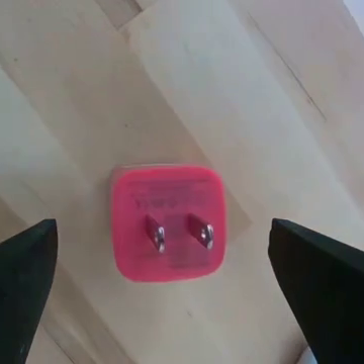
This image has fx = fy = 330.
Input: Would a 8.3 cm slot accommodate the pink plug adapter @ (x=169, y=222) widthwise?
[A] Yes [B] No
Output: A
